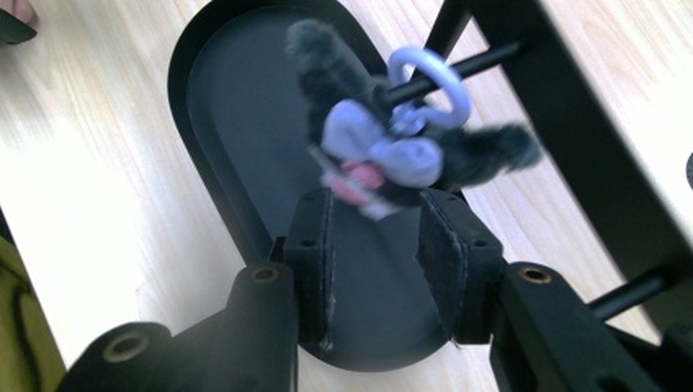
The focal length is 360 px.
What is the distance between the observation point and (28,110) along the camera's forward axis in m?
0.281

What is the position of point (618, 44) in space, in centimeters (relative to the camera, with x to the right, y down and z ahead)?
(22.8, -12.7, 29.3)

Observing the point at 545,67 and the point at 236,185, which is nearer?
the point at 545,67

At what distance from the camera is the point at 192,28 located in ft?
0.858

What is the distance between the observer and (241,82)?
28.4 centimetres

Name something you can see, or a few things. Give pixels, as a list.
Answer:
- plush toy [393,154]

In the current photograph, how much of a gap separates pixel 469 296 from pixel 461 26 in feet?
0.356

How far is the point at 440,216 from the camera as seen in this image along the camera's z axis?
0.284 feet

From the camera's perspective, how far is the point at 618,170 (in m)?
0.085

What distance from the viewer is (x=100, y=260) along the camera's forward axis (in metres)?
0.269

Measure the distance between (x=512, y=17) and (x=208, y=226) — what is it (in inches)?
9.60

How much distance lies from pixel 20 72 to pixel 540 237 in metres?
0.434

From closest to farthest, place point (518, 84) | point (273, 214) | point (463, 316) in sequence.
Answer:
point (463, 316) → point (518, 84) → point (273, 214)

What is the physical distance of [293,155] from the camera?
27.8 cm

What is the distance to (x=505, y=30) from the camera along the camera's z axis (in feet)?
0.324

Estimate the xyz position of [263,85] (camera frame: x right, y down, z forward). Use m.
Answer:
(-0.065, -0.089, 0.284)

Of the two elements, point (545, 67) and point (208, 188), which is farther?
point (208, 188)

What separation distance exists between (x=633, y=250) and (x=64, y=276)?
13.47 inches
